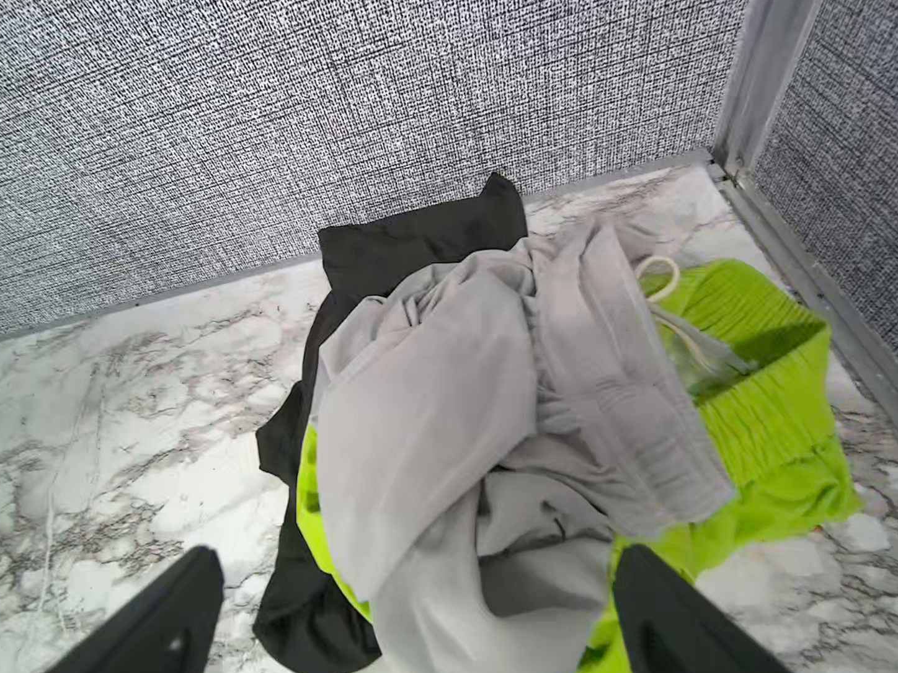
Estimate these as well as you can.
Query: Scanning the photo from its left edge to its right, does the centre come after or before the cloth at <758, 375>?
Result: Before.
Query: Would the cloth at <758, 375> be cut away before the middle if you cropped the photo bit by bit from its left side?
Result: No.
